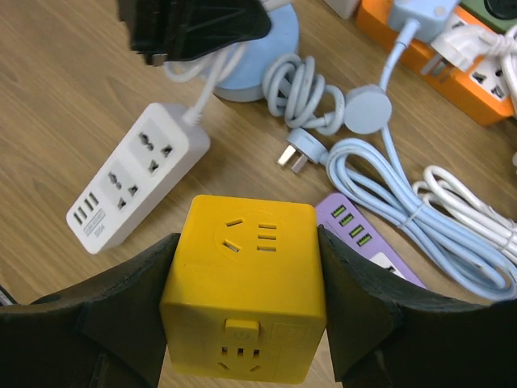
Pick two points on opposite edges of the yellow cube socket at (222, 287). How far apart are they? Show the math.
Real size ≈ 5.7 cm
Edges: (166, 282), (323, 296)
Apparent size = √((323 − 166)² + (296 − 282)²) = 158 px
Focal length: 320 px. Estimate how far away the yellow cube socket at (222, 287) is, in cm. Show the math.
Depth = focal length × real size ÷ apparent size = 320 × 5.7 ÷ 158 = 11.5 cm
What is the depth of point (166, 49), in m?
0.171
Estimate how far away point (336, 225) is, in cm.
26.6
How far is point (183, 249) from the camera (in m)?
0.125
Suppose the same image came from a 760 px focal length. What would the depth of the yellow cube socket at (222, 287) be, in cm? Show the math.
Depth = focal length × real size ÷ apparent size = 760 × 5.7 ÷ 158 = 27.4 cm
